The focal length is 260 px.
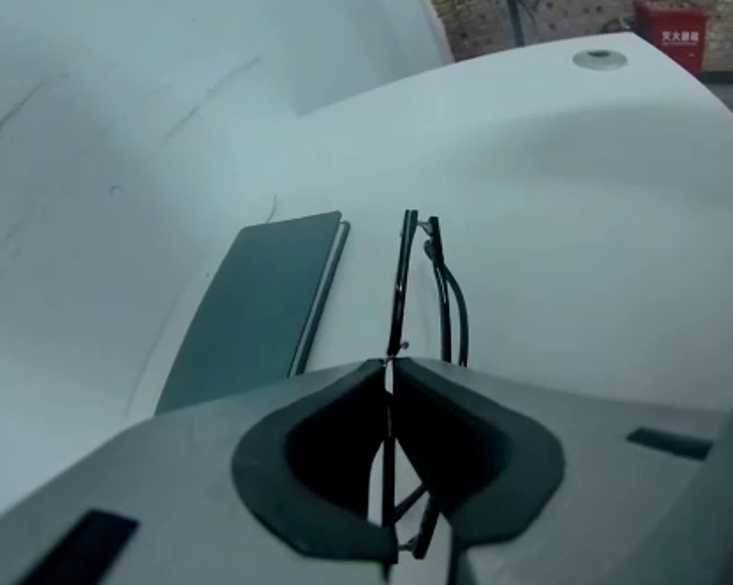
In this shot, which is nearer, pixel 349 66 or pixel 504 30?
pixel 349 66

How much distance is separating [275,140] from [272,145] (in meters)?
0.015

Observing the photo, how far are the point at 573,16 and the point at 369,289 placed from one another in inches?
68.94

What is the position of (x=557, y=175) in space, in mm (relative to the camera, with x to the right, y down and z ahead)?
(139, -79, 152)

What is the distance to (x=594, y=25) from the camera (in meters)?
0.631

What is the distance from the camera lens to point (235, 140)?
35.2 cm

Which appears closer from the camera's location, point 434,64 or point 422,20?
point 422,20

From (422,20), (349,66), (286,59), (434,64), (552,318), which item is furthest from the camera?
(434,64)

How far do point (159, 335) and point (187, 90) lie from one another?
0.333 metres

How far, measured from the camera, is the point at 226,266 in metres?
0.263

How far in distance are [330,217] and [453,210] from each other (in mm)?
107

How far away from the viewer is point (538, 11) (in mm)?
691

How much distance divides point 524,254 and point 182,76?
46.7 centimetres

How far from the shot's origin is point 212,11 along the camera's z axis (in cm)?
25.1

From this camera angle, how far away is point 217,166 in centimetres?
33.5

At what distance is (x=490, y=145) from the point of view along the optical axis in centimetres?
19.3

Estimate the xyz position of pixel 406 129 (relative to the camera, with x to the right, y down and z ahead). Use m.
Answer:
(0.044, -0.183, 0.260)

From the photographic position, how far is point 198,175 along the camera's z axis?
12.33 inches

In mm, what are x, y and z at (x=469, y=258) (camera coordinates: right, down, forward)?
(65, -20, 161)

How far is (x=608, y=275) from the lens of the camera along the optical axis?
115mm

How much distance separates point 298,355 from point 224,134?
0.364 metres

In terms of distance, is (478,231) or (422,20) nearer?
(478,231)

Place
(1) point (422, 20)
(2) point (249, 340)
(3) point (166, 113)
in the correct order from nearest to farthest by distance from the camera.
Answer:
(2) point (249, 340)
(3) point (166, 113)
(1) point (422, 20)
